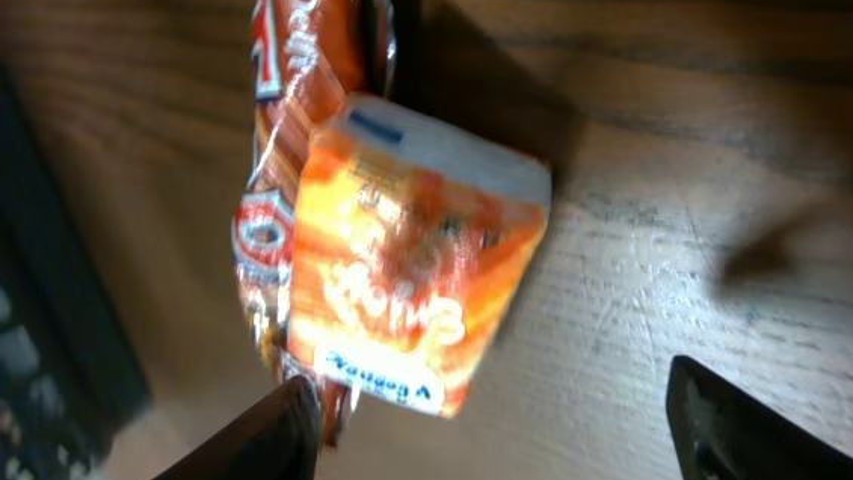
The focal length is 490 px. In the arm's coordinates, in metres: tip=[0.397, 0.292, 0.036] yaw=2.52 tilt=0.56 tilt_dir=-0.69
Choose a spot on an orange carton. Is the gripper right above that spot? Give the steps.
Orange carton: pixel (409, 278)
Going straight down, the gripper lands at: (564, 312)
Gap right in the image ≈ -0.020 m
Gap up in the image ≈ 0.020 m
Image right, in the arm's axes = (cos(yaw), sin(yaw)) = (cos(2.52), sin(2.52)) = (-0.813, 0.582)
Image up, in the arm's axes = (-sin(yaw), cos(yaw)) = (-0.582, -0.813)
Move = gap right × image right + gap up × image up = -0.020 × (-0.813, 0.582) + 0.020 × (-0.582, -0.813) = (0.005, -0.028) m
Target = tip + move = (0.397, 0.292) + (0.005, -0.028) = (0.402, 0.264) m
Distance to move = √(0.005² + (-0.028)²) = 0.028 m
Lined up (within 0.02 m)? 0.028 ≥ 0.02, so no
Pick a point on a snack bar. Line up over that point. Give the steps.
Snack bar: pixel (304, 50)
Going straight down, the gripper lands at: (564, 312)
Gap right in the image ≈ -0.052 m
Gap up in the image ≈ 0.064 m
Image right, in the arm's axes = (cos(yaw), sin(yaw)) = (cos(2.52), sin(2.52)) = (-0.813, 0.582)
Image up, in the arm's axes = (-sin(yaw), cos(yaw)) = (-0.582, -0.813)
Move = gap right × image right + gap up × image up = -0.052 × (-0.813, 0.582) + 0.064 × (-0.582, -0.813) = (0.005, -0.082) m
Target = tip + move = (0.397, 0.292) + (0.005, -0.082) = (0.402, 0.210) m
Distance to move = √(0.005² + (-0.082)²) = 0.082 m
Already lined up (within 0.02 m)? 0.082 ≥ 0.02, so no
